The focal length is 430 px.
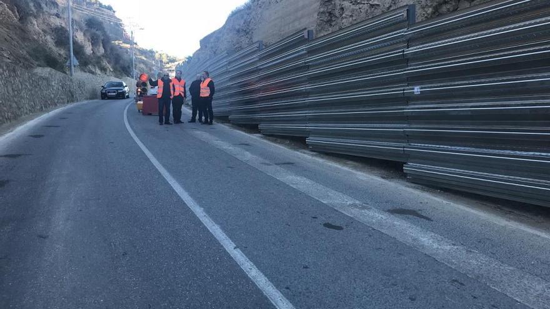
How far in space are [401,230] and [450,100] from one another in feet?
8.94

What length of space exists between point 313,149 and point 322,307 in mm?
7778

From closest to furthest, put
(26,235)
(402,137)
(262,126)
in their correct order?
(26,235) < (402,137) < (262,126)

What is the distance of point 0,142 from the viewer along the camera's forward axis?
10.8 meters

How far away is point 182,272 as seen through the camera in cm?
382

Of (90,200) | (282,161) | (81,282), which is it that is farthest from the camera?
(282,161)

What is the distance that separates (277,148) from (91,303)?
8455 millimetres

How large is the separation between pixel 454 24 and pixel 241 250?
15.7 ft

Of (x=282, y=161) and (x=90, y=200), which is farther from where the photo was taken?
(x=282, y=161)

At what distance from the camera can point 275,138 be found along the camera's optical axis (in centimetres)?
1345

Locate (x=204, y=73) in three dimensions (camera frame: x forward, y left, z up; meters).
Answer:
(16.61, 2.70, 3.09)

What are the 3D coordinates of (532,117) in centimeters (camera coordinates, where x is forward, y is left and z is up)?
(552, -329, 48)

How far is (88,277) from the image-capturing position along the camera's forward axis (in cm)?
373

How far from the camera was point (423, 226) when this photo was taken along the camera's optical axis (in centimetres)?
520

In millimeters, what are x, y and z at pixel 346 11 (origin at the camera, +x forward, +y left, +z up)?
(12531, -2071, 4142)

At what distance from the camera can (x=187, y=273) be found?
380 cm

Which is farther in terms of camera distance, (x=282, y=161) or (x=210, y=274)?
(x=282, y=161)

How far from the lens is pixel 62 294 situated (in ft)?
11.2

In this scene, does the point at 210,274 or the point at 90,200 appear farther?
the point at 90,200

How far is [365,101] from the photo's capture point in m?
8.83

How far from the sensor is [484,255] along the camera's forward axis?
171 inches

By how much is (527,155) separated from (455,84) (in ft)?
5.06

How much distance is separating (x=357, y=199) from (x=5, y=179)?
5599 millimetres
